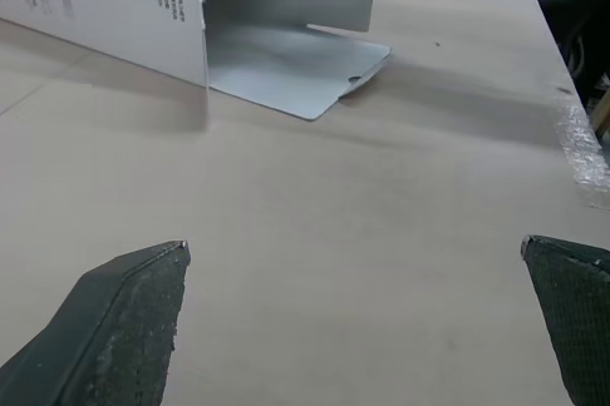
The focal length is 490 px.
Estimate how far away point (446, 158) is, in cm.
31.4
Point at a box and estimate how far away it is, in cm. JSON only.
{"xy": [191, 1], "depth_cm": 31.1}
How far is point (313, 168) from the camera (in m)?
0.292
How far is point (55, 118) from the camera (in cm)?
31.2
